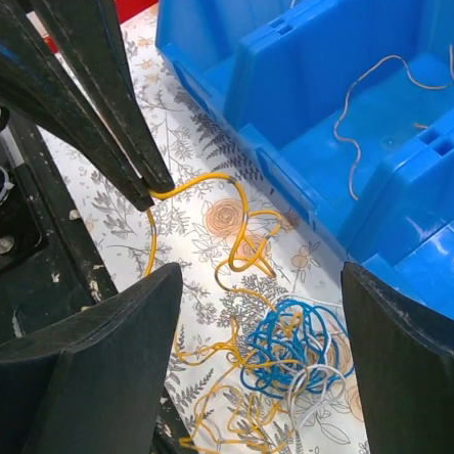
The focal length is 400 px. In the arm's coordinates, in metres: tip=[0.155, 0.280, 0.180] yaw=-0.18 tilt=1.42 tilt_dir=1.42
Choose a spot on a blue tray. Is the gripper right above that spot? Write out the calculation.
Blue tray: at (269, 65)
Where the gripper would land: (308, 365)
Gap right in the image ≈ -0.009 m
Gap up in the image ≈ 0.199 m
Image right, in the arm's axes = (cos(yaw), sin(yaw)) = (cos(-0.18), sin(-0.18)) = (0.984, -0.179)
Image up, in the arm's axes = (-sin(yaw), cos(yaw)) = (0.179, 0.984)
Move = gap right * image right + gap up * image up = -0.009 * (0.984, -0.179) + 0.199 * (0.179, 0.984) = (0.027, 0.197) m
Goal = tip + move = (0.155, 0.280) + (0.027, 0.197) = (0.182, 0.477) m
Length of the move = sqrt(0.027^2 + 0.197^2) = 0.199 m
Lined up (within 0.02 m)? 0.199 >= 0.02, so no
